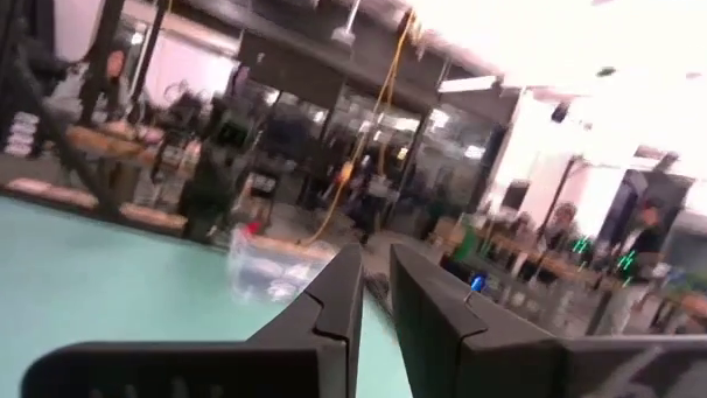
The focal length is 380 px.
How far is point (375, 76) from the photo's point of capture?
447.0 cm

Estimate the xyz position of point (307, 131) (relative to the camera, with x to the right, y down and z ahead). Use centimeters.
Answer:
(-53.3, -78.0, 435.3)

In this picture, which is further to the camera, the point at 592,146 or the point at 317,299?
the point at 592,146

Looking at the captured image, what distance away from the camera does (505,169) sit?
4.806 metres

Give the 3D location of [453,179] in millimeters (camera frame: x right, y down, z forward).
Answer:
(1311, -263, 5008)

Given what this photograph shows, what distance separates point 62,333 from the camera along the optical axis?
38.5cm

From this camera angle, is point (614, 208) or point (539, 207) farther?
point (539, 207)

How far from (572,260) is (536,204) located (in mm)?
1132

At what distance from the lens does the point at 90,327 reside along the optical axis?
1.338ft

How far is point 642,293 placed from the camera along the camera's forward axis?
3.301 metres

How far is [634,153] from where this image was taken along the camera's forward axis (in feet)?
13.230

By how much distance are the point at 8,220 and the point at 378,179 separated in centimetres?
426.3

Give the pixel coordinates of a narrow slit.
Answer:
(376, 259)

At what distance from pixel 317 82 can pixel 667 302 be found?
395.3cm

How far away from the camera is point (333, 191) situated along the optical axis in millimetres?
4600

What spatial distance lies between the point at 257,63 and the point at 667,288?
445.5 cm

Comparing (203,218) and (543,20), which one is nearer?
(203,218)

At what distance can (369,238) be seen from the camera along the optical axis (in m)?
4.845
